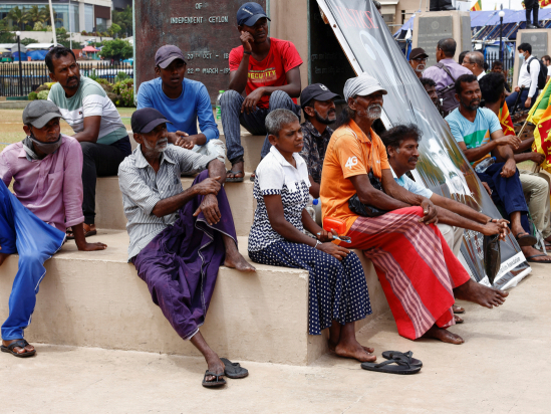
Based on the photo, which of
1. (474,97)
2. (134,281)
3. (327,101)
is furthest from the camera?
(474,97)

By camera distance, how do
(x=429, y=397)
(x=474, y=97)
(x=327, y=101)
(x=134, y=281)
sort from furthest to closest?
(x=474, y=97)
(x=327, y=101)
(x=134, y=281)
(x=429, y=397)

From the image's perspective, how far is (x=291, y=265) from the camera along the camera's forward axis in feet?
13.9

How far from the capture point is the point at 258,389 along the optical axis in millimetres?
3813

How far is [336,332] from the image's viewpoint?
436 centimetres

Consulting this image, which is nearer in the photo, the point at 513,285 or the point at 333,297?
the point at 333,297

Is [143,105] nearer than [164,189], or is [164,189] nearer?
[164,189]

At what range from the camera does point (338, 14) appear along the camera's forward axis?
6.07 meters

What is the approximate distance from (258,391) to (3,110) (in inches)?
965

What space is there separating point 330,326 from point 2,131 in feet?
49.2

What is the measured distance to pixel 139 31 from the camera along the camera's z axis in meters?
7.24

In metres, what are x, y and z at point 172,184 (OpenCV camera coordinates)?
(-0.65, -0.14, 4.58)

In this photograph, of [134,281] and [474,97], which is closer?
[134,281]

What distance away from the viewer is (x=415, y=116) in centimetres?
621

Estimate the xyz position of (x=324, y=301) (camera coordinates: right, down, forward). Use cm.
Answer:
(28, 54, 418)

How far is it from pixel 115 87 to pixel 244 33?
69.0 feet

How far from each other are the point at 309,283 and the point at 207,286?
0.59 metres

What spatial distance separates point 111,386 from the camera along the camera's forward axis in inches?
152

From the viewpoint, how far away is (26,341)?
4.52 meters

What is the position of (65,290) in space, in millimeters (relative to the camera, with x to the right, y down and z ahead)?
(-1308, 523, 4555)

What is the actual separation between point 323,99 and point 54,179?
1.93m

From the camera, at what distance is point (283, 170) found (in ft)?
14.2

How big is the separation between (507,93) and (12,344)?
10.9m
